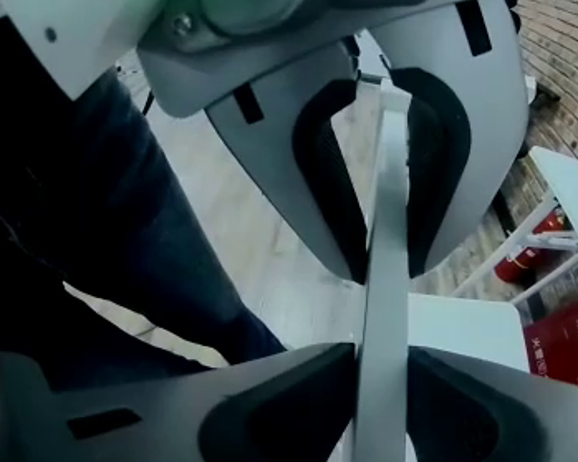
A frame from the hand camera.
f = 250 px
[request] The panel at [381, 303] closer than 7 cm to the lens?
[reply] No
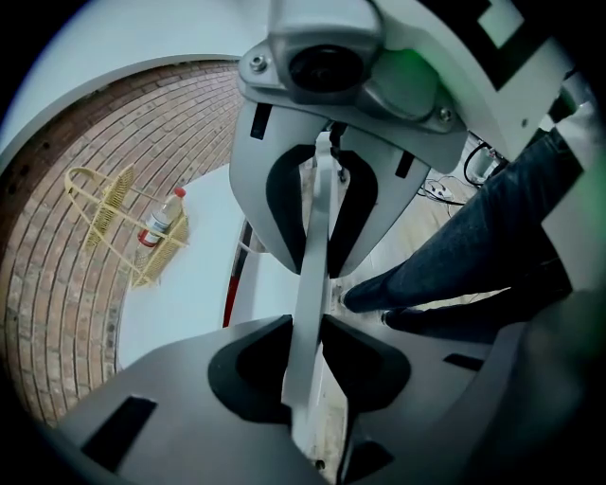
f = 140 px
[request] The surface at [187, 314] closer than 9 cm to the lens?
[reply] No
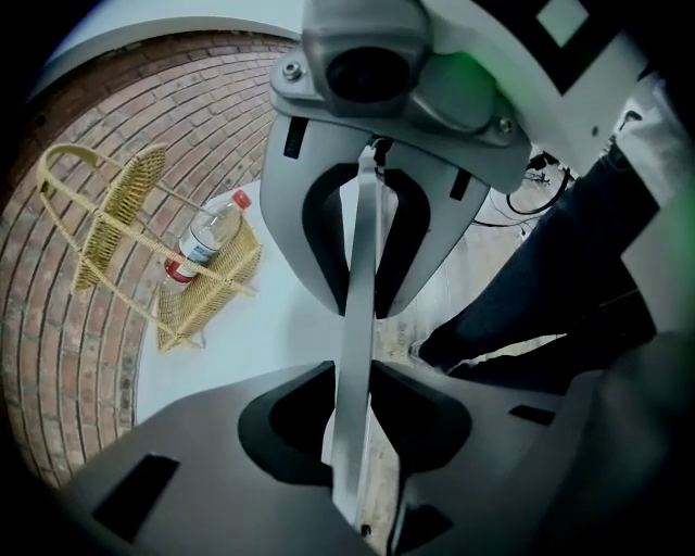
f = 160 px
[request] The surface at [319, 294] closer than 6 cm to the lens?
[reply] No
